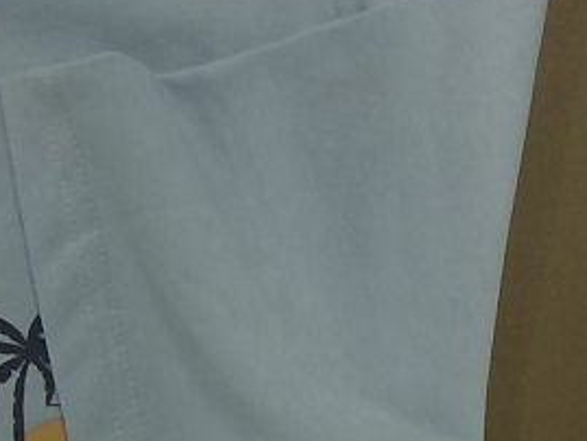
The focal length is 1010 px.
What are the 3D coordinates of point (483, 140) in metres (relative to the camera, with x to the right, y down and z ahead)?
(0.054, -0.023, 0.289)

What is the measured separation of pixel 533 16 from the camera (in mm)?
290

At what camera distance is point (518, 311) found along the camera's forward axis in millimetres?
287

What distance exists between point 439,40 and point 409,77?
0.54 inches

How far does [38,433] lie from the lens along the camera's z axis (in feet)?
0.935

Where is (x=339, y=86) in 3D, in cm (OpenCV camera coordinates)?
(1.3, -3.8, 29.2)

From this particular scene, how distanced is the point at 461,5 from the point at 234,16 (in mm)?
65

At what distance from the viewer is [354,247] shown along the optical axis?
288mm

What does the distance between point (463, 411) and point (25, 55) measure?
0.529 ft

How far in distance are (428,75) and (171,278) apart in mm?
94

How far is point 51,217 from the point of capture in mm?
291

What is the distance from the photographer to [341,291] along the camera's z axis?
28.7 cm

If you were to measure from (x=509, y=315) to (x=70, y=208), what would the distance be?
5.09 inches

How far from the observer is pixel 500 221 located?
28.8 cm

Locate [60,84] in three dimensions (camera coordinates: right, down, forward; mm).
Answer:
(-67, -39, 294)

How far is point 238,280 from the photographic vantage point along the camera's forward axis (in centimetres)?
28.8

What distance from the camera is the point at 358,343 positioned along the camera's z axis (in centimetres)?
28.5

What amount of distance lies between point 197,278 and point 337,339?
43 millimetres
